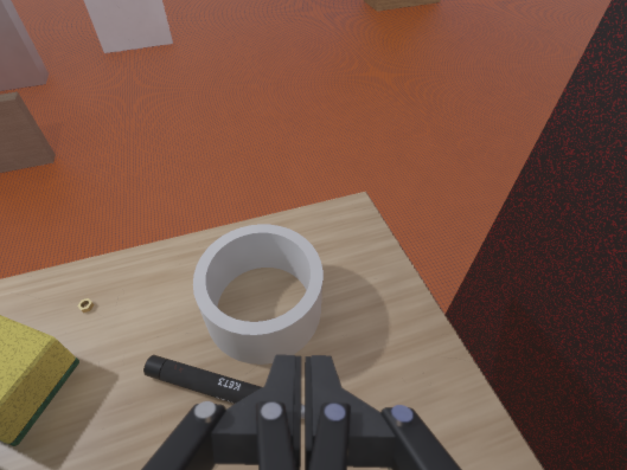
the roll of tape at column 253, row 256 depth (from camera) (mm) = 321
the marker at column 200, row 380 alignment move from the tool axis (mm) = 69 to the left; 114 down
gripper centering move for the sponge at column 8, row 373 (mm) = 183 to the left; 95 down
end effector tip to the nut at column 85, row 302 distance (mm) = 270
sideways and up-down end effector shift to the spot at column 404, row 381 (mm) = 71 to the right; 122 down
